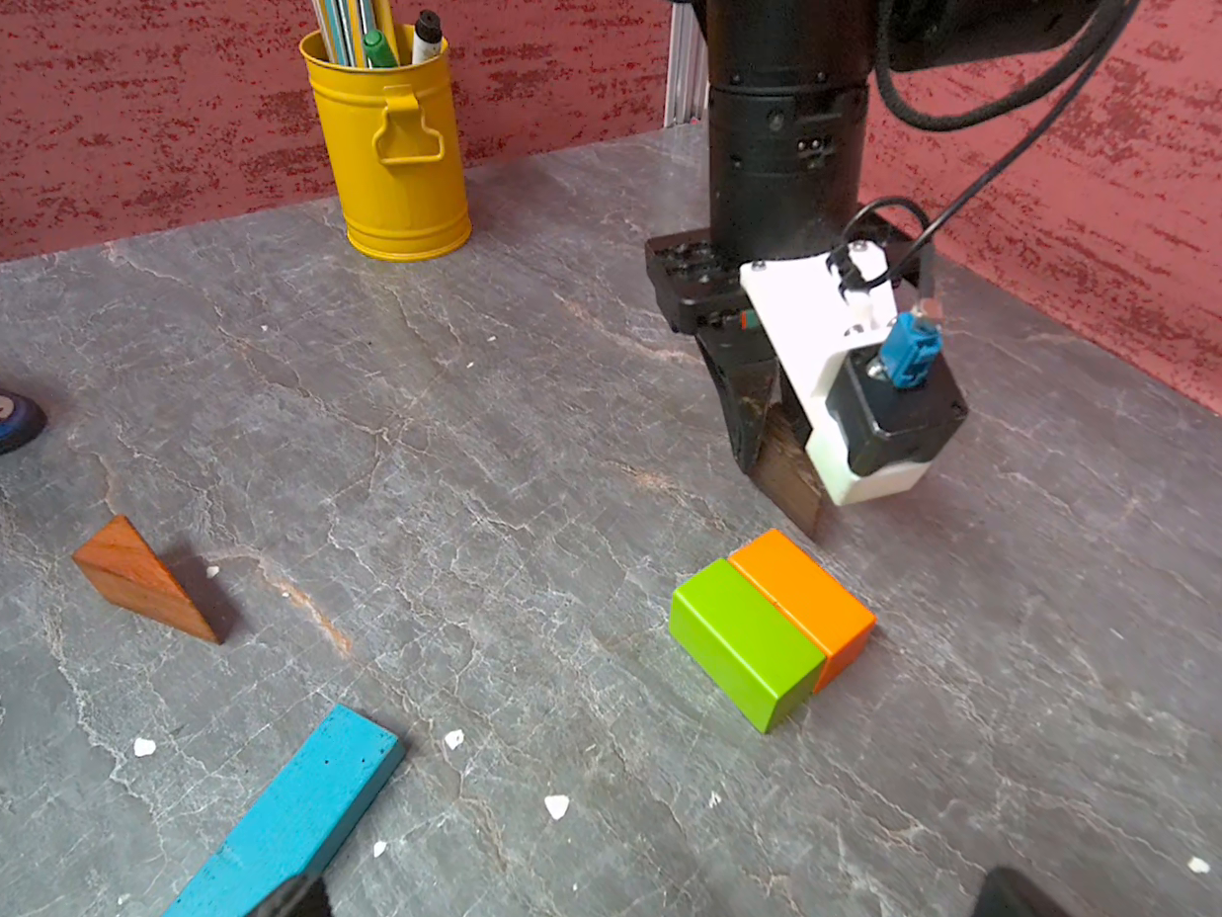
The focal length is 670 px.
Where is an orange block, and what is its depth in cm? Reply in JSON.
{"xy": [827, 613], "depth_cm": 27.5}
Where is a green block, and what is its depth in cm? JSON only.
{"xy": [748, 645], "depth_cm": 26.4}
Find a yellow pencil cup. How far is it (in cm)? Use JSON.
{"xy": [386, 111], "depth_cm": 41.5}
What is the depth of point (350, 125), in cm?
42.8
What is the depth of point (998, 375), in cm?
44.2
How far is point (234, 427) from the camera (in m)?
0.368
